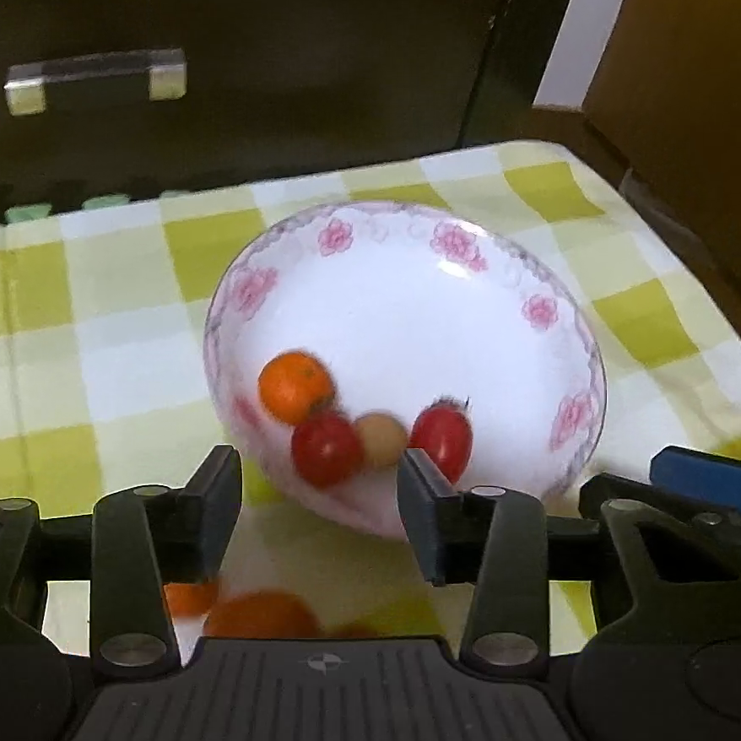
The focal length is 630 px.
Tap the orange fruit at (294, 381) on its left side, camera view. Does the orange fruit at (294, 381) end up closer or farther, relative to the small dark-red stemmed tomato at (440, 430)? Closer
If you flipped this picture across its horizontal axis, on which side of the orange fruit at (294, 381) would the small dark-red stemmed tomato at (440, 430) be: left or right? Right
